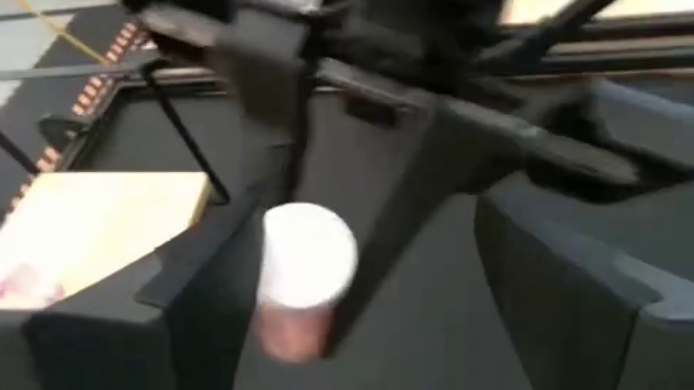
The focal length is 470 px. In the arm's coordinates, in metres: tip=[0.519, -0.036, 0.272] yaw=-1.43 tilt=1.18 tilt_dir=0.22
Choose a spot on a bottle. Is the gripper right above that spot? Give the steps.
Bottle: pixel (298, 283)
Spot straight below the gripper: (385, 262)
Offset right in the picture ≈ -0.017 m
Offset up in the picture ≈ -0.016 m
Picture right, in the arm's axes = (cos(yaw), sin(yaw)) = (cos(-1.43), sin(-1.43)) = (0.140, -0.990)
Picture up, in the arm's axes = (-sin(yaw), cos(yaw)) = (0.990, 0.140)
Move = offset right × picture right + offset up × picture up = -0.017 × (0.140, -0.990) + (-0.016) × (0.990, 0.140) = (-0.018, 0.015) m
New position = tip + move = (0.519, -0.036) + (-0.018, 0.015) = (0.501, -0.021) m
Distance to move = √((-0.018)² + 0.015²) = 0.023 m
Lined up (within 0.02 m)? 0.023 ≥ 0.02, so no
